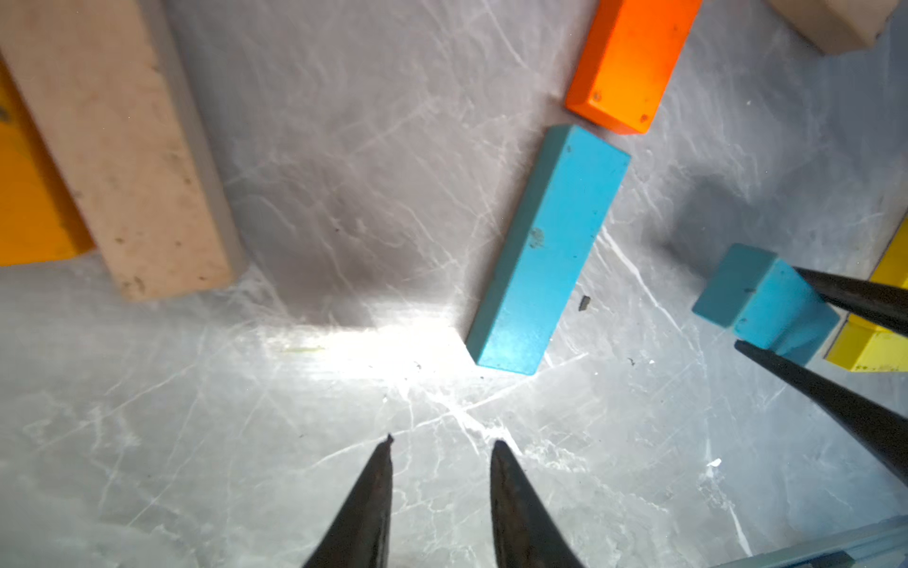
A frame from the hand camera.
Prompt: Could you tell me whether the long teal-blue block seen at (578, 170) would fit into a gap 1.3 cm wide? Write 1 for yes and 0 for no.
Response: 0

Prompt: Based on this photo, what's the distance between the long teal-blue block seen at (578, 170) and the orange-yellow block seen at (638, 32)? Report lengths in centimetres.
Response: 4.3 cm.

